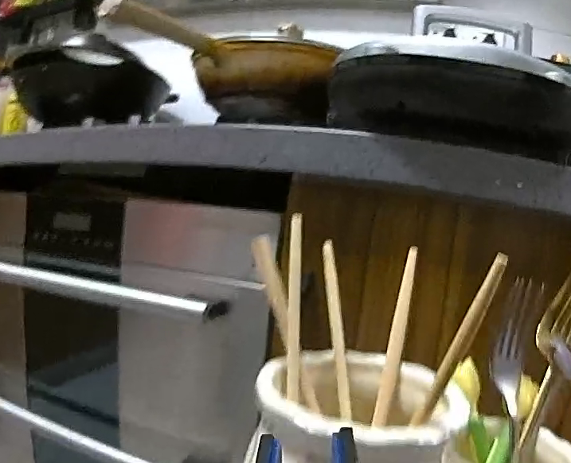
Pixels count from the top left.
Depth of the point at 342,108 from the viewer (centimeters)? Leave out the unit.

47.2

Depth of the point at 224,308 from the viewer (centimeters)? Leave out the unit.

51.7

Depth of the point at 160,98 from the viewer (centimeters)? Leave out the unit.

101.7

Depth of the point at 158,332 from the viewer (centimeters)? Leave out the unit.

55.3

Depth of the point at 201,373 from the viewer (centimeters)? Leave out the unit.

53.6

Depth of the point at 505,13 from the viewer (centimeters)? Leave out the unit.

92.4

